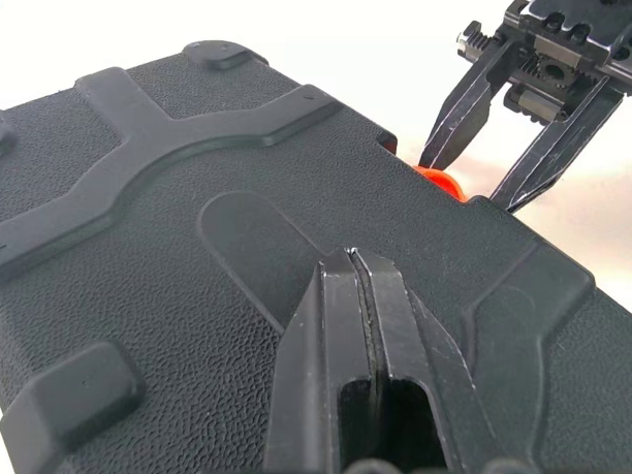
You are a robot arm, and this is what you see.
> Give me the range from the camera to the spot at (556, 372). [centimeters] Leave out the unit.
10.5
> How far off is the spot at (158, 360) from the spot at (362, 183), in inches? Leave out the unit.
3.4
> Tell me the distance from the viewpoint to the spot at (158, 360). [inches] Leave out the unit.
3.9
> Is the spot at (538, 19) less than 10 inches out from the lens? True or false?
true
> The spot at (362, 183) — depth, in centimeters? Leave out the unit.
14.3
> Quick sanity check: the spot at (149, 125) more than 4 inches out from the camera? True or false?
true
